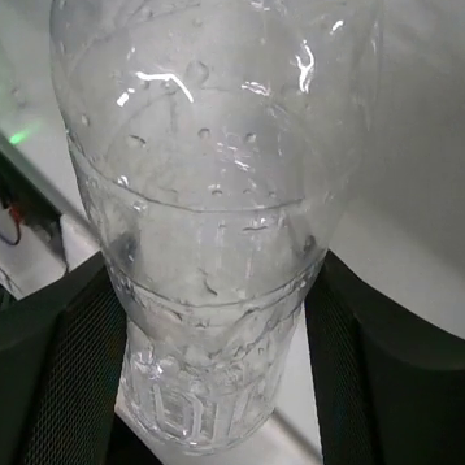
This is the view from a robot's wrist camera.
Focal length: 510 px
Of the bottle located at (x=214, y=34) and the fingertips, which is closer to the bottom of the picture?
the fingertips
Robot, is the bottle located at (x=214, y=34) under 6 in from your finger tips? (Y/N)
Y
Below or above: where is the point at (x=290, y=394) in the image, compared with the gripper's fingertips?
below
